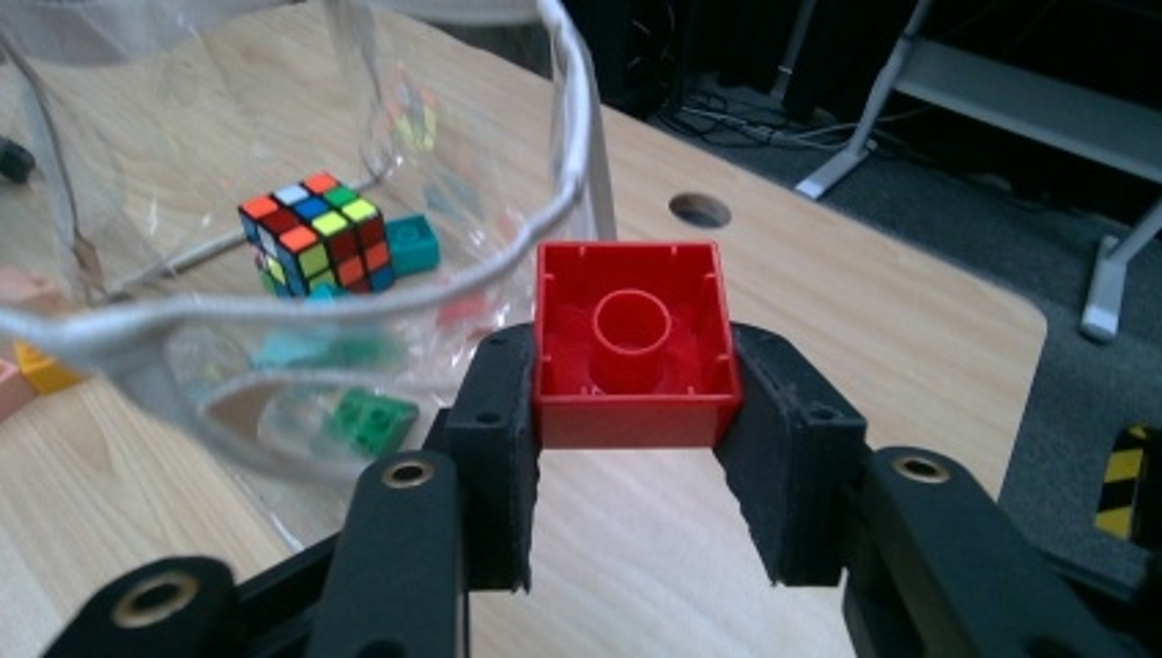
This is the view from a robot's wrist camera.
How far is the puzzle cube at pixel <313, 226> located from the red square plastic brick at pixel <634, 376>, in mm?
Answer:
about 277 mm
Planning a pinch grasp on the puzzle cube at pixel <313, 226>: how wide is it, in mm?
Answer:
about 70 mm
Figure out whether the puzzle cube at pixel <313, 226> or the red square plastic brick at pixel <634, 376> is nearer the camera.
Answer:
the red square plastic brick
